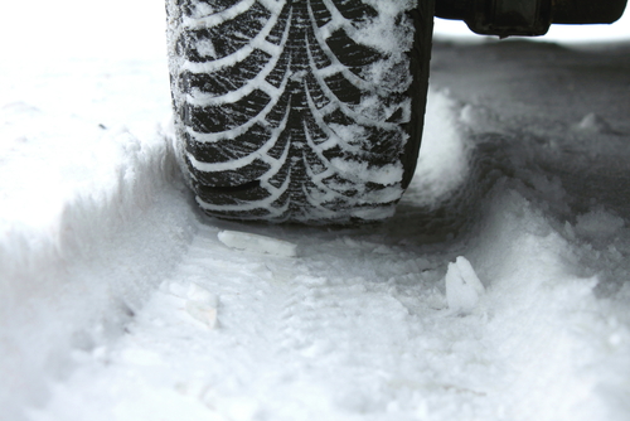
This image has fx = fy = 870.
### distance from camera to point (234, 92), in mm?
It's 637 millimetres away.

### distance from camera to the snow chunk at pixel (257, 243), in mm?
It's 688 millimetres away.

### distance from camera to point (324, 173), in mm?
It's 664 millimetres away.

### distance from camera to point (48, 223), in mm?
It's 567 millimetres away.

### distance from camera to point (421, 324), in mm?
It's 604 millimetres away.

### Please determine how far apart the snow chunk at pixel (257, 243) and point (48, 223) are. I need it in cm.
It comes to 17.8 centimetres.

